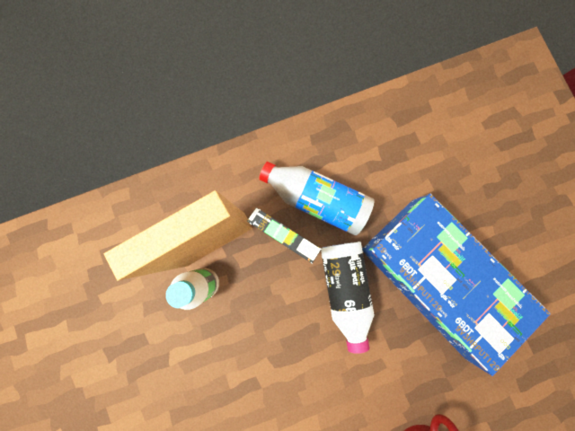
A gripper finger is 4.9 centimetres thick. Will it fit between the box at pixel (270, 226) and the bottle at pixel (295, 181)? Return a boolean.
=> false
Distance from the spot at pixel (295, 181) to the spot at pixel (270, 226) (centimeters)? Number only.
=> 9.3
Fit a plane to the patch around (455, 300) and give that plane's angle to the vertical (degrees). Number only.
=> 90
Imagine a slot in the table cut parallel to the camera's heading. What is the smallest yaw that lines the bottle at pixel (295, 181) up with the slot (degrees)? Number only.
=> 67
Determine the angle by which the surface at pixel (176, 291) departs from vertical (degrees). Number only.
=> 90
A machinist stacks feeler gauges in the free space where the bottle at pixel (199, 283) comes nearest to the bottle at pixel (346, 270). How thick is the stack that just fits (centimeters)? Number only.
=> 15.8
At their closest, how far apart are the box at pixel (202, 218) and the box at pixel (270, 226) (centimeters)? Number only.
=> 0.7
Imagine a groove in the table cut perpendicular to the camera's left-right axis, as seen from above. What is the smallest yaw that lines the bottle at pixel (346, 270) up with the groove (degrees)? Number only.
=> 11
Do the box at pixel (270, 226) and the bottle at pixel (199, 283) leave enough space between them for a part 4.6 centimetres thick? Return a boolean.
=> true
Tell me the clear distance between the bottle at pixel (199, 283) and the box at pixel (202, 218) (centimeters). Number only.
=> 1.2
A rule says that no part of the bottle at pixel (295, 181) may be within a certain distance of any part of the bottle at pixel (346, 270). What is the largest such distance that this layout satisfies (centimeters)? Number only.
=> 1.0
